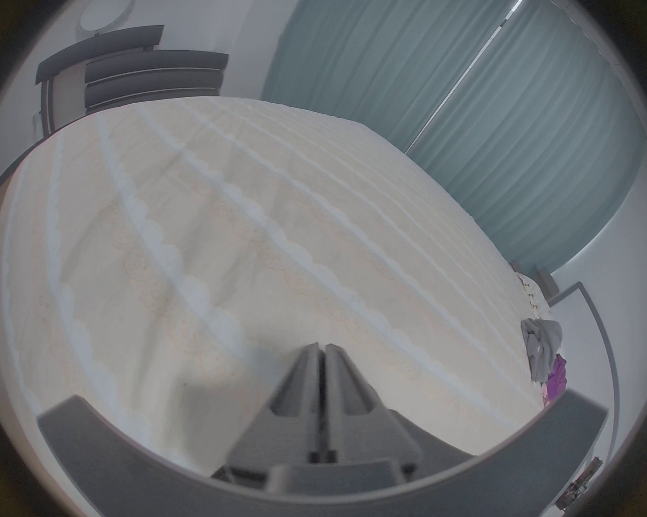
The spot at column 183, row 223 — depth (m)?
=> 0.107 meters
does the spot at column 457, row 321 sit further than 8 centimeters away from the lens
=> Yes
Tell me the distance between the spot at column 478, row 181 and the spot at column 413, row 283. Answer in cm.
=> 144.9 centimeters
